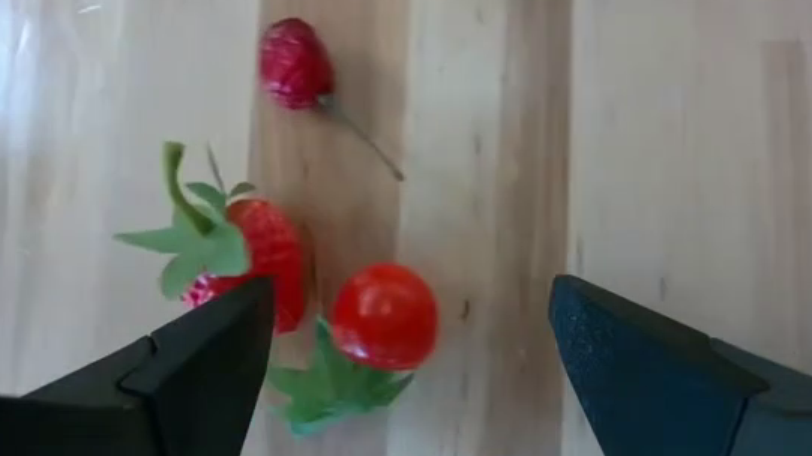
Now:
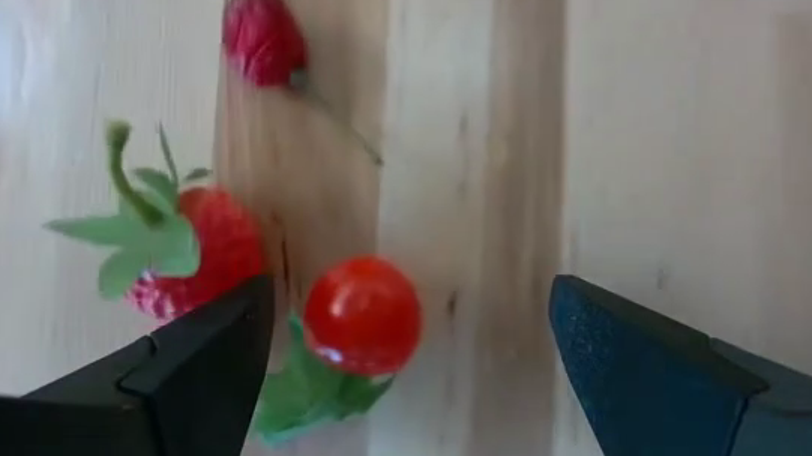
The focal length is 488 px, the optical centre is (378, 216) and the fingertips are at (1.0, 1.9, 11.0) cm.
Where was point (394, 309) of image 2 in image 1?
[413, 311]
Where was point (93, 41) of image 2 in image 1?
[140, 68]
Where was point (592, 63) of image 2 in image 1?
[595, 85]
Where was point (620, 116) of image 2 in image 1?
[621, 134]
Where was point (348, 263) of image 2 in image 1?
[372, 269]
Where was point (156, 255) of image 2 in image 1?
[209, 261]
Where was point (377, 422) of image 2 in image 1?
[397, 416]
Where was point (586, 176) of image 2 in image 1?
[590, 190]
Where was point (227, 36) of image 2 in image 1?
[262, 64]
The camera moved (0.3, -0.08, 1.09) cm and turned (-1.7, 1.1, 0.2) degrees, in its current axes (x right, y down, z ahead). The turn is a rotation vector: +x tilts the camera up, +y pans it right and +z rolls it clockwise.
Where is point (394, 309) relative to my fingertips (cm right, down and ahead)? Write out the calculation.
In image 1: (413, 311)
Lens distortion: small
With the camera's turn undone = (413, 311) rotated by (1.7, -1.1, -0.2) degrees = (404, 296)
Parallax in y = 296 - 309 = -13 px
Pixels from centre = 296 - 216 = 80 px
Depth = (focal length × move down - pixels from centre × move ahead) / parallax = (488 × (-0.08) - 80 × 1.09) / (-13) = (-39.04 - 87.2) / (-13) = -126.24 / (-13) = 9.7 cm
Right of the camera = (x - centre x) × depth / focal length = (394 - 378) × 9.7 / 488 = 0.3 cm
Down from the camera = (y - centre y) × depth / focal length = (309 - 216) × 9.7 / 488 = 1.8 cm
From the fingertips = (right, down, depth) - fingertips = (0.3, 1.8, 9.7) - (1.0, 1.9, 11.0) = (-0.7, -0.1, -1.3) cm
If I closed now, would that point be between the fingertips? yes
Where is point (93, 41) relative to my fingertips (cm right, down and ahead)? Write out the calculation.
In image 1: (140, 68)
Lens distortion: small
With the camera's turn undone = (140, 68) rotated by (1.7, -1.1, -0.2) degrees = (125, 51)
Parallax in x = 125 - 93 = 32 px
Pixels from centre = 125 - 378 = -253 px
Depth = (focal length × move right - pixels from centre × move ahead) / parallax = (488 × 0.3 - (-253) × 1.09) / 32 = (146.4 - (-275.77)) / 32 = 422.17 / 32 = 13.2 cm
Right of the camera = (x - centre x) × depth / focal length = (93 - 378) × 13.2 / 488 = -7.7 cm
Down from the camera = (y - centre y) × depth / focal length = (41 - 216) × 13.2 / 488 = -4.7 cm
From the fingertips = (right, down, depth) - fingertips = (-7.7, -4.7, 13.2) - (1.0, 1.9, 11.0) = (-8.7, -6.6, 2.2) cm
If I closed now, would that point be between the fingertips? no
